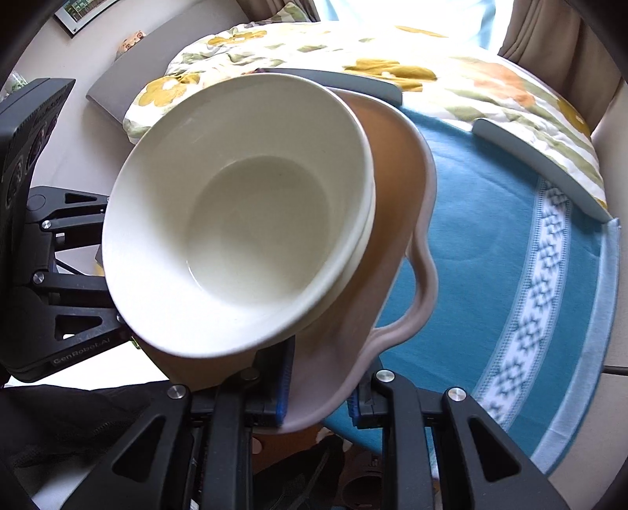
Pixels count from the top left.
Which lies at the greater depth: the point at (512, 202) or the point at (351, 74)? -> point at (351, 74)
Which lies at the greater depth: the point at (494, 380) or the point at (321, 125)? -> point at (494, 380)
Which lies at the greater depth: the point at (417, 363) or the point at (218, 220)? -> point at (417, 363)
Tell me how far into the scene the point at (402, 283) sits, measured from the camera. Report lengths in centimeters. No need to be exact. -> 21
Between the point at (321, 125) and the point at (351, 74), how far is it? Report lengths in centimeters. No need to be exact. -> 29
